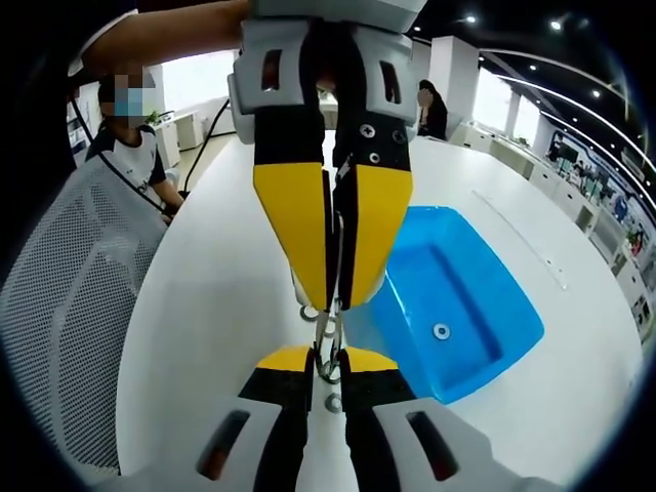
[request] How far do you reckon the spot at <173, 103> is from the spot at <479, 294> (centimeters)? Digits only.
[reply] 500.9
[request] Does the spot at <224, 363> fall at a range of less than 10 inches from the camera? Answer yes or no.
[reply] Yes.
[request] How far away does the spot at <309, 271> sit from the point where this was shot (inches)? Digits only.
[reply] 2.6
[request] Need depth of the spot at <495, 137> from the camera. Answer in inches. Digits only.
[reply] 80.1
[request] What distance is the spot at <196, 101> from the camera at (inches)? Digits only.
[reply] 110.2
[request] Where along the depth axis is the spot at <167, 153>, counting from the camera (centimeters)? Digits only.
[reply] 221.4
